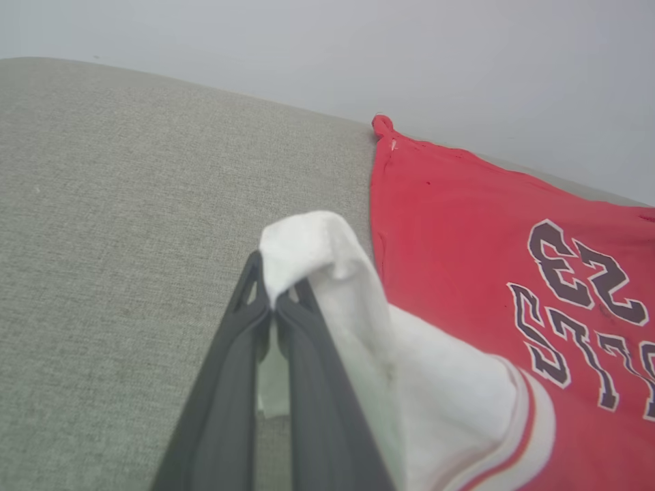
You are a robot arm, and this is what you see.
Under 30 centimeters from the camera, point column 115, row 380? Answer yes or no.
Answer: Yes
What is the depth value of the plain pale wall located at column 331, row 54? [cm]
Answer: Approximately 52.7 centimeters
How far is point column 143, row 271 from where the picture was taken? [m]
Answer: Approximately 0.165 meters
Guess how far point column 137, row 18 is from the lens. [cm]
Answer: Approximately 47.2 centimeters
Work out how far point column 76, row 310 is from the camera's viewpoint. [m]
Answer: Approximately 0.142 meters
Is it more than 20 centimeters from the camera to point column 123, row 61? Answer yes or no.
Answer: Yes
